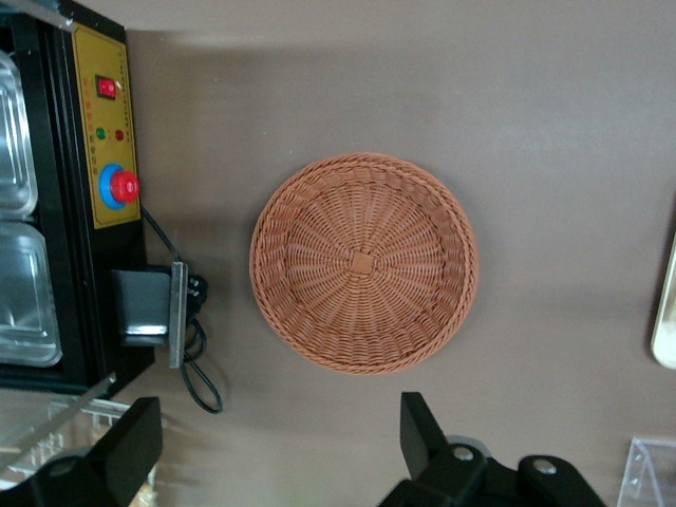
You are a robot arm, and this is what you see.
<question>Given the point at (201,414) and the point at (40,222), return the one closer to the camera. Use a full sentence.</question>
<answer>Between the point at (201,414) and the point at (40,222), the one closer to the camera is the point at (40,222).</answer>
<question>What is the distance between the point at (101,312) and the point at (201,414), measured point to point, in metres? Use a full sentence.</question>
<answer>In the real scene, the point at (101,312) and the point at (201,414) are separated by 0.256 meters, point to point.</answer>
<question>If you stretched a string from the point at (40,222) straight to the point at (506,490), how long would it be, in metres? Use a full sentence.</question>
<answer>The distance of the point at (40,222) from the point at (506,490) is about 0.586 meters.</answer>
